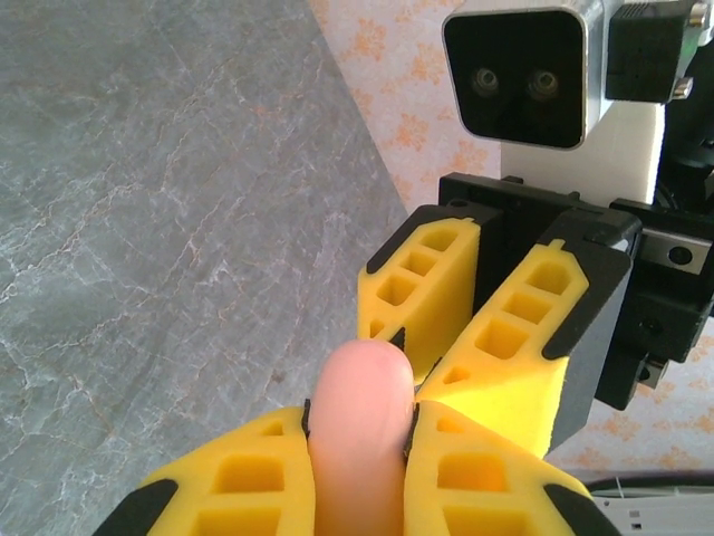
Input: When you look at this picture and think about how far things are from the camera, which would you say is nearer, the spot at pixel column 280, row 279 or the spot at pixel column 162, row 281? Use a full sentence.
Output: Depth-wise, of the spot at pixel column 280, row 279 and the spot at pixel column 162, row 281, the nearer is the spot at pixel column 162, row 281.
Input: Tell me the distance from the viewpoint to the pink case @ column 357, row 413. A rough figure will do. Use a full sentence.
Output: By my estimate, the pink case @ column 357, row 413 is 78 mm from the camera.
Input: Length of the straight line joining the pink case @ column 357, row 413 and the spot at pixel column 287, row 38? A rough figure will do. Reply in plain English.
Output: Straight-line distance, the pink case @ column 357, row 413 to the spot at pixel column 287, row 38: 530 mm.
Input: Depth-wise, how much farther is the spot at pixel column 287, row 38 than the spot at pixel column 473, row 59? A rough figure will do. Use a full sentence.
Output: The difference in camera distance, the spot at pixel column 287, row 38 minus the spot at pixel column 473, row 59, is 381 mm.
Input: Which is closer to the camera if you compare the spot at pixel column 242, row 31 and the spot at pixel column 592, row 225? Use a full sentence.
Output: The nearer to the camera, of the spot at pixel column 242, row 31 and the spot at pixel column 592, row 225, is the spot at pixel column 592, row 225.
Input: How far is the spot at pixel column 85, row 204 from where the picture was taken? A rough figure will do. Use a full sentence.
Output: The estimated depth of the spot at pixel column 85, row 204 from the camera is 278 mm.
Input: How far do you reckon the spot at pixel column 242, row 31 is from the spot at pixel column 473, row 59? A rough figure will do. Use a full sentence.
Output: distance from the spot at pixel column 242, row 31 to the spot at pixel column 473, row 59 is roughly 394 mm
